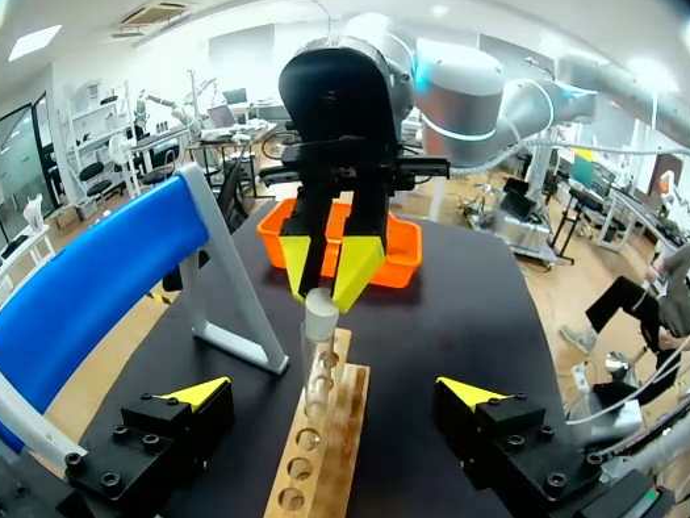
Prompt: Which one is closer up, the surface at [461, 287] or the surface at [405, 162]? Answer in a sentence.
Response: The closer one is the surface at [405, 162].

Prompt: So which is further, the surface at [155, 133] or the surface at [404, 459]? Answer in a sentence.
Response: The surface at [155, 133] is further away.

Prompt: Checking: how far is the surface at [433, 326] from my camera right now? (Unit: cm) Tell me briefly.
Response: 43.0 cm, roughly.

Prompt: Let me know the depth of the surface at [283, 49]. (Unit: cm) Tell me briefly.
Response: Roughly 409.9 cm from the viewpoint.

